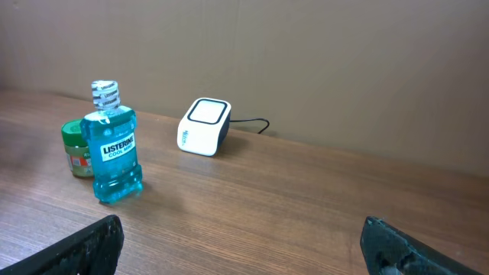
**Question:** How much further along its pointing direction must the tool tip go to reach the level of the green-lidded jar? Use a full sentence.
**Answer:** The green-lidded jar lies ahead of the gripper tips, along the gripper axis, by 27.1 centimetres.

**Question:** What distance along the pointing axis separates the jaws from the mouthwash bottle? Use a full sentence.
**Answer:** Along where the gripper points, the separation between its tips and the mouthwash bottle is 22.8 centimetres.

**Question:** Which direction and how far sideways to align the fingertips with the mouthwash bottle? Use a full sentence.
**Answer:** The off-center distance of the mouthwash bottle from the gripper centerline is 17.8 centimetres to the left.

